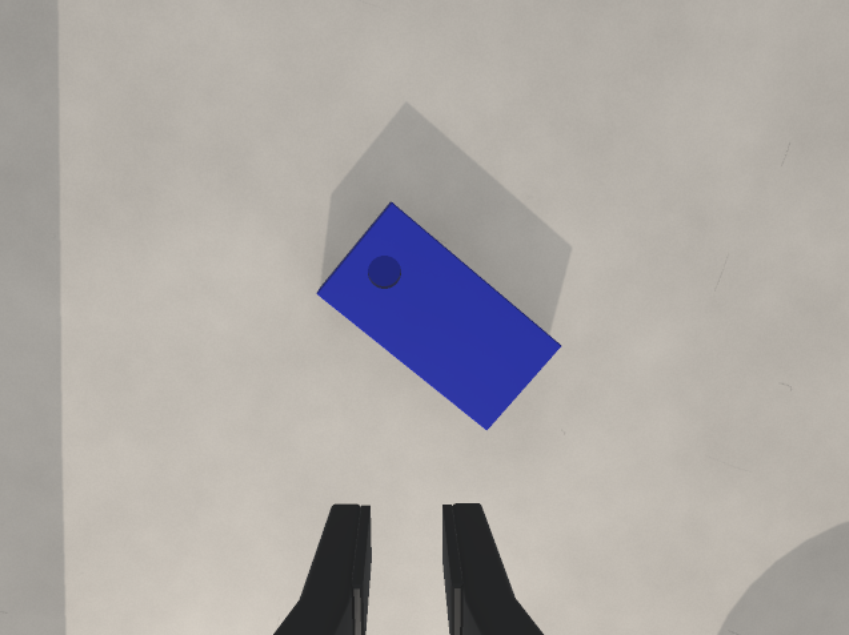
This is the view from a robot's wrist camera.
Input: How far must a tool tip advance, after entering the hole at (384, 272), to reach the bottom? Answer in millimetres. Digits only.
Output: 8
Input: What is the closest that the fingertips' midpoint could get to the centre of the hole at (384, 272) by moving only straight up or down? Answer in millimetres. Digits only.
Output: 36
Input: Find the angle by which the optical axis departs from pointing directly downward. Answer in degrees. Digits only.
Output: 11
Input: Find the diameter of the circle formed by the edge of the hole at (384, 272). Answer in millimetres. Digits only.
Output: 12
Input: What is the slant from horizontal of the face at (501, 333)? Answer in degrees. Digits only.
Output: 0
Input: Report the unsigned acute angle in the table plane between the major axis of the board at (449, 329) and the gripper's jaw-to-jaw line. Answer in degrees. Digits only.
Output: 40
